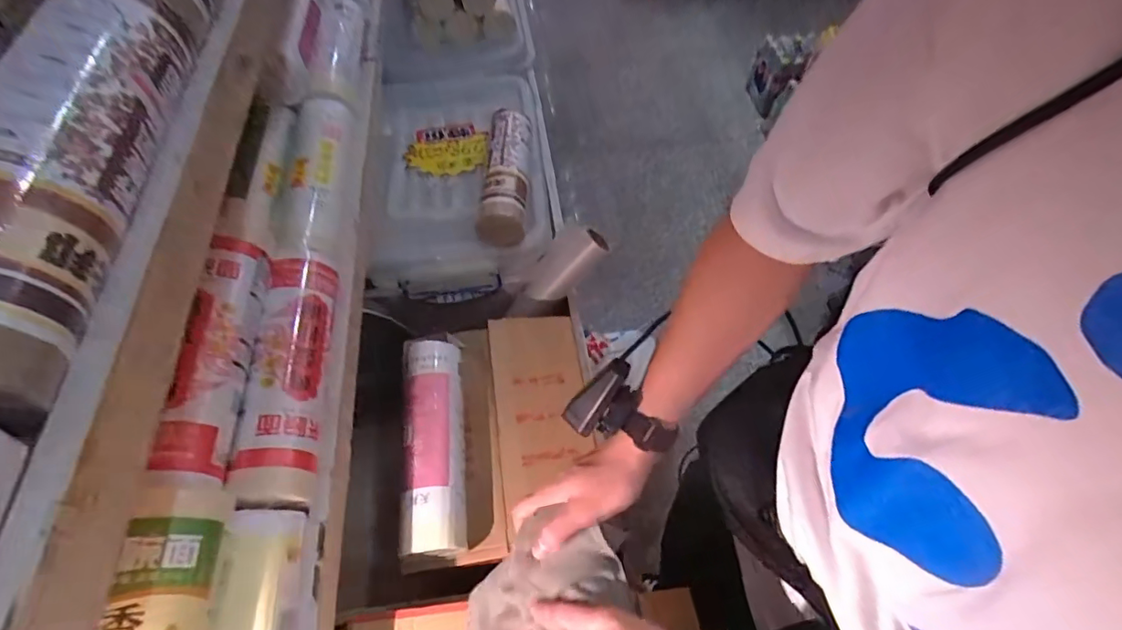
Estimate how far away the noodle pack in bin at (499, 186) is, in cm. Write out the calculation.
Opposite edges: (518, 111), (497, 248)
True size ≈ 20.8 cm
Size in pixels = √((518 − 497)² + (248 − 111)²) = 139 px
Focal length ≈ 510 px
Distance = focal length × true size ÷ size in pixels = 510 × 20.8 ÷ 139 = 76.3 cm
